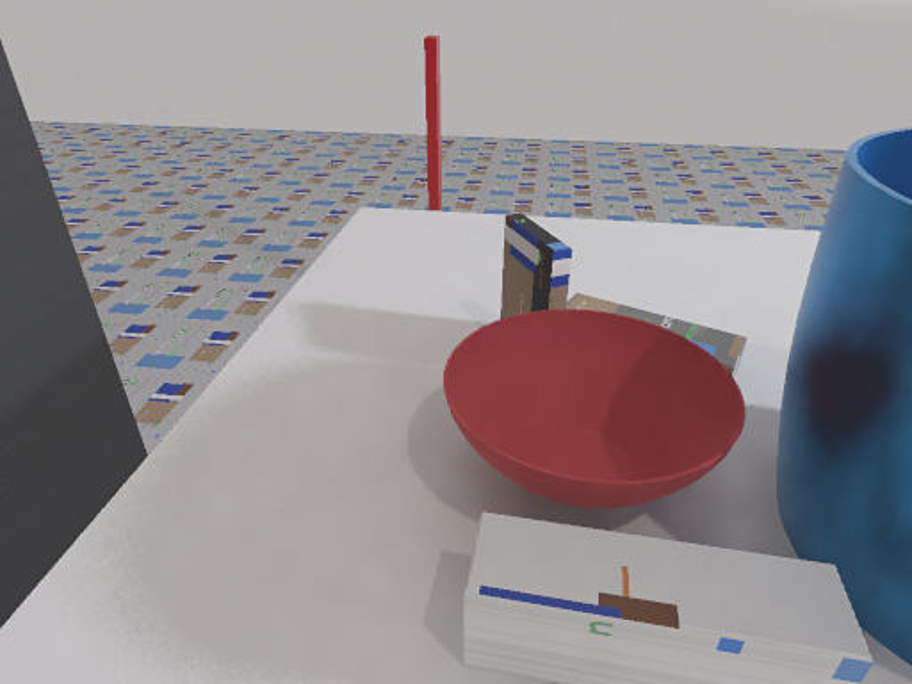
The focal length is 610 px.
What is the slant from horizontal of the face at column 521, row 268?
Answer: 90°
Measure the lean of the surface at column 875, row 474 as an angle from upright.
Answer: 5°
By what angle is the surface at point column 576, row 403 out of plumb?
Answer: 47°
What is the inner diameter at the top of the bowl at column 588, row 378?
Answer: 105 millimetres
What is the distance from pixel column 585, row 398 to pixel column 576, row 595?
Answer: 121 millimetres
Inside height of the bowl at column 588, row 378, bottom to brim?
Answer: 41 millimetres
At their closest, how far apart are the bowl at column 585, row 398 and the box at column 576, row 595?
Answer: 11 millimetres
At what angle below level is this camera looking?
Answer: 32°
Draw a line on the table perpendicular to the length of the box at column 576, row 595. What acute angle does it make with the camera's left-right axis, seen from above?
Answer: 79°
